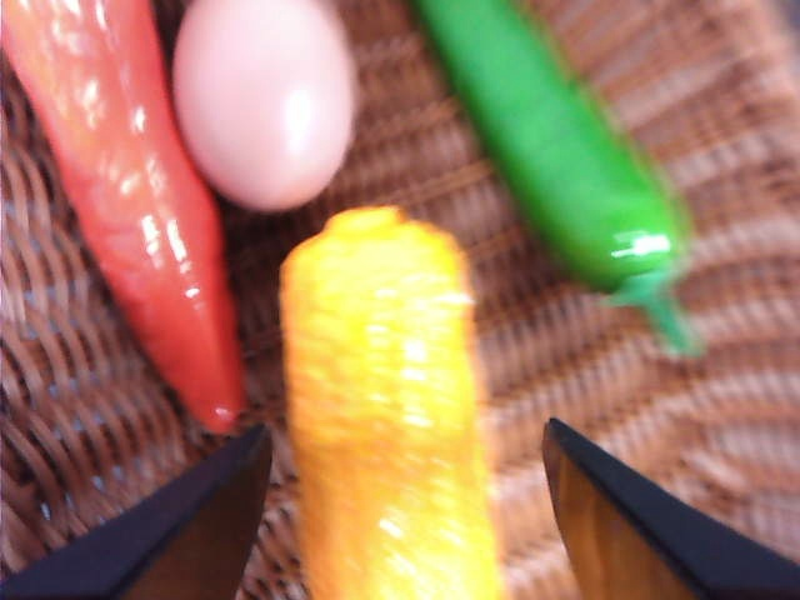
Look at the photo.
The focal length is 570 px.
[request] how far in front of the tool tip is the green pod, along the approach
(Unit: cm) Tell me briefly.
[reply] About 4.0 centimeters, forward only.
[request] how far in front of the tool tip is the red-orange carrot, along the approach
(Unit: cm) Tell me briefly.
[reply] About 2.7 centimeters, forward only.
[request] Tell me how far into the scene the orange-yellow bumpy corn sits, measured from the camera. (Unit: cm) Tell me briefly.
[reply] Close to 11.6 centimeters.
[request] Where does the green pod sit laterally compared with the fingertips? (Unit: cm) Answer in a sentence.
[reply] That's 3.7 centimeters to the right.
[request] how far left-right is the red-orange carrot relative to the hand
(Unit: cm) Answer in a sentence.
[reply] That's 6.3 centimeters to the left.
